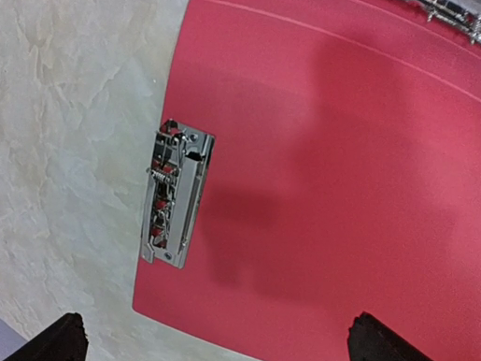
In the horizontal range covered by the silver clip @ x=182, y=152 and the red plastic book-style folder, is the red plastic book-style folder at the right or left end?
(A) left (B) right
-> (B)
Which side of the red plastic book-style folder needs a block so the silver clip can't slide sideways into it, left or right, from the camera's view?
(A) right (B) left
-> (B)
